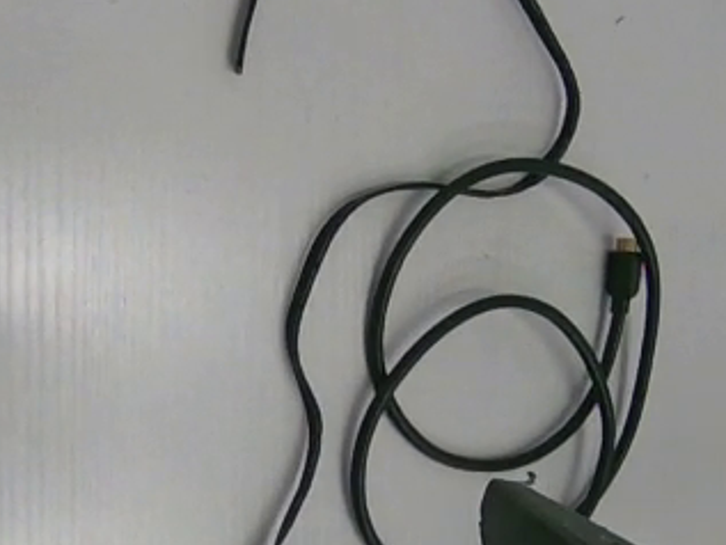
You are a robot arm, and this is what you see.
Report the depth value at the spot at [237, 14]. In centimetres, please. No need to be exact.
The distance between the lens and the spot at [237, 14] is 30 cm.

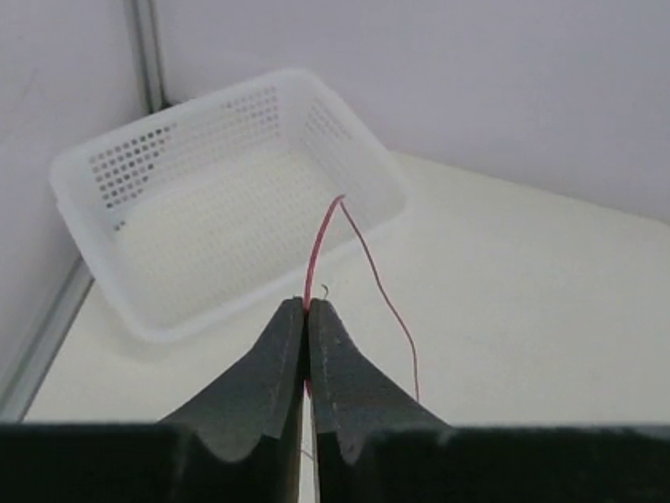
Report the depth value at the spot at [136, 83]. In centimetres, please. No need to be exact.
The distance between the lens and the spot at [136, 83] is 83 cm.

